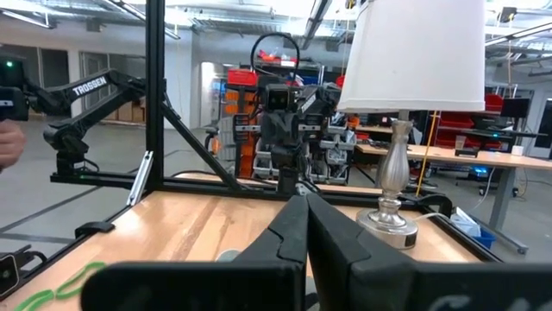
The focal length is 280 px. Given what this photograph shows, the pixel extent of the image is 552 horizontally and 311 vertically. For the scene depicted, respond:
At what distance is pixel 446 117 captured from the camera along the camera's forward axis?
11.590 feet

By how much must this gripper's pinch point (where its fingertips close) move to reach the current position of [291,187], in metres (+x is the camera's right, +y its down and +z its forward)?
(0.026, 0.064, 0.635)

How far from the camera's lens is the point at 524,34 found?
4.11m

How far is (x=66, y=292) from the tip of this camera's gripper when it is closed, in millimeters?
402

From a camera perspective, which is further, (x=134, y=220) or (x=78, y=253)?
(x=134, y=220)

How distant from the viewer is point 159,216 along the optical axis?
588mm

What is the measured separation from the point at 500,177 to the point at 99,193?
3753 mm

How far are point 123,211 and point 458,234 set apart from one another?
71.9 centimetres

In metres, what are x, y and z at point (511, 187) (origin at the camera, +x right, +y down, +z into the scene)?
(2.031, 0.262, 2.392)

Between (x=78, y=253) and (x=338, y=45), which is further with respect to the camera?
(x=338, y=45)

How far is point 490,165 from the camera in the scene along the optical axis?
2185 millimetres

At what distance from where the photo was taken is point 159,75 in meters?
0.68

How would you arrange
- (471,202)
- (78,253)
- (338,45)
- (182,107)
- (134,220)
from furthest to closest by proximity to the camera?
(182,107)
(338,45)
(471,202)
(134,220)
(78,253)

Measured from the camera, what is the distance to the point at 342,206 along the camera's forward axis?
2.413 feet

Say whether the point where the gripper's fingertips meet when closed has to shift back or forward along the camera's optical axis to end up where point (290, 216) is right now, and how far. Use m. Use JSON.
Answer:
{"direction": "back", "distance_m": 0.026}

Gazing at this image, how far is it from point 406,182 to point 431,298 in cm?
57.1

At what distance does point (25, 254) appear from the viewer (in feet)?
1.22

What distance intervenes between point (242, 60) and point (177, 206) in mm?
4839

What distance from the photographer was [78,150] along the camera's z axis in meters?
0.74

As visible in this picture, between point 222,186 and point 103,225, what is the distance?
306 mm

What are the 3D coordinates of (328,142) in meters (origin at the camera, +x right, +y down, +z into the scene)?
(0.394, -0.113, 2.163)

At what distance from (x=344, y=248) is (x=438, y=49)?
0.48 m

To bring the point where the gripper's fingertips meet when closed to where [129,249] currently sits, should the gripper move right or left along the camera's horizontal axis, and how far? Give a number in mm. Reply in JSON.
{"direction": "left", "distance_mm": 256}

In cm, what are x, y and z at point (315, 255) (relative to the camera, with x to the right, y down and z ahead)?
(1.2, 3.0, 8.6)

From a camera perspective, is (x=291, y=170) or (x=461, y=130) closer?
(x=291, y=170)

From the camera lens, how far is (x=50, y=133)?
69.6 centimetres

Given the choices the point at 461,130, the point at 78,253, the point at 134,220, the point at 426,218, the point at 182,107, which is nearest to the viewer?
the point at 78,253
